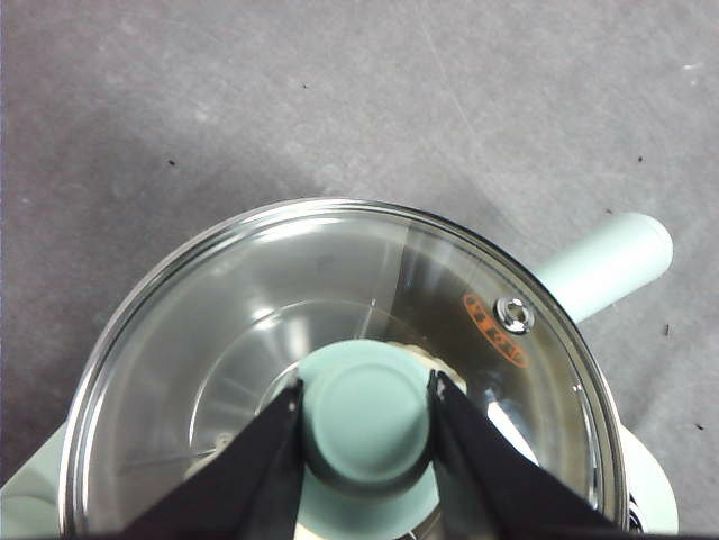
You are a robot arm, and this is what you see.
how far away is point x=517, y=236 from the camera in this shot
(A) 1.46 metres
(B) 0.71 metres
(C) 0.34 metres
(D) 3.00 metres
(C)
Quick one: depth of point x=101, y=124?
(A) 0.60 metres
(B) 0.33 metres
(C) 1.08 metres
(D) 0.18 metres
(B)
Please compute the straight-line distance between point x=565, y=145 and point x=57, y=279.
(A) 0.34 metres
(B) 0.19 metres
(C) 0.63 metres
(A)
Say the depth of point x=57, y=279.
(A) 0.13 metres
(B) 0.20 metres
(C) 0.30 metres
(C)
